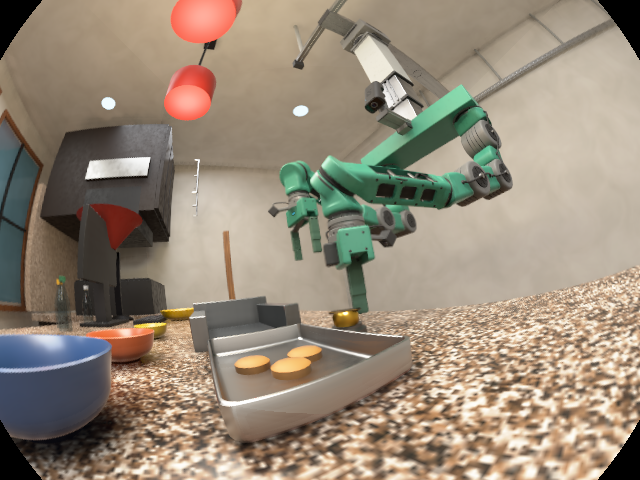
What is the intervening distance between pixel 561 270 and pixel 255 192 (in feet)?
12.923

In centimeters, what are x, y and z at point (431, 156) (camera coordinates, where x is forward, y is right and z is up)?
(220.5, 128.7, 96.3)

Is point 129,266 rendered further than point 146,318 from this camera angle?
Yes

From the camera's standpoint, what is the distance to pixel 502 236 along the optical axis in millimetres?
1578

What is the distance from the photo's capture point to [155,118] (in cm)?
177.2

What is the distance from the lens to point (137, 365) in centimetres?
19.4

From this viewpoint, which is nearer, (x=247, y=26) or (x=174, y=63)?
(x=247, y=26)

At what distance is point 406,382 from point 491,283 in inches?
88.48

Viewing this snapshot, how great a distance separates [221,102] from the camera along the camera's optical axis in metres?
1.925

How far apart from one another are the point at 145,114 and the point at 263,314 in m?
2.675

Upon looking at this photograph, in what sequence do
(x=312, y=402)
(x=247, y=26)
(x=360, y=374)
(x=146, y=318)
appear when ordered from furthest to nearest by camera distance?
(x=247, y=26) > (x=146, y=318) > (x=360, y=374) > (x=312, y=402)

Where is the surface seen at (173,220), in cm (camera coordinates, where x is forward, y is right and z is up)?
(257.2, -201.3, 26.8)

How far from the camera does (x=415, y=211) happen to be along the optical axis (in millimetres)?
2475

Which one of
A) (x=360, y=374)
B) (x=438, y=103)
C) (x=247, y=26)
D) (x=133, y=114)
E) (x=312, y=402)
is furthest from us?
(x=133, y=114)

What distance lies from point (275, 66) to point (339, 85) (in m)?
0.745

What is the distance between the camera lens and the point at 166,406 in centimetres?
11.0

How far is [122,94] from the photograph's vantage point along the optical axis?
124.5cm

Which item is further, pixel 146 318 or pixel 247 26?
pixel 247 26

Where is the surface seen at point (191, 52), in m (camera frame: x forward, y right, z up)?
(1.203, -1.127, 1.644)

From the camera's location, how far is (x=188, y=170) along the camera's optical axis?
282.8cm

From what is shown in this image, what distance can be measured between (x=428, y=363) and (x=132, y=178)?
7.614 ft

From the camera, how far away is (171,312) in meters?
0.774

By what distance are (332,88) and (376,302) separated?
2876 mm
